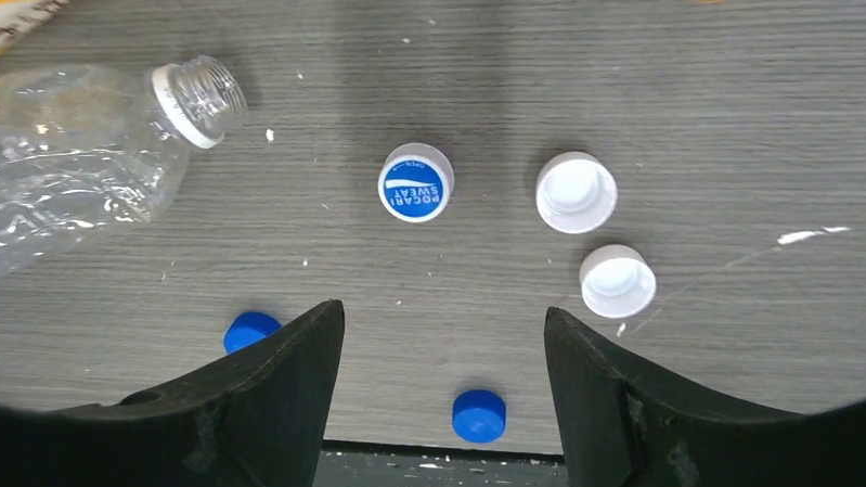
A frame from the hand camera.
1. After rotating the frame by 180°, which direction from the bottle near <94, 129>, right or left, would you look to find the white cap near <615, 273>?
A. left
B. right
A
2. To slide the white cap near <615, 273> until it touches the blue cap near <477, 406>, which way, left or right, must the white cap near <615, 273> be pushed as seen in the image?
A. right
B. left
B
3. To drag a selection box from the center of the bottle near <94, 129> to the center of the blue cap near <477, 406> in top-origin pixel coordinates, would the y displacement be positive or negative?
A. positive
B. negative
A
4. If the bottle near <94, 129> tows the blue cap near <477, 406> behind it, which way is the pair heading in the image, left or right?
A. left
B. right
A
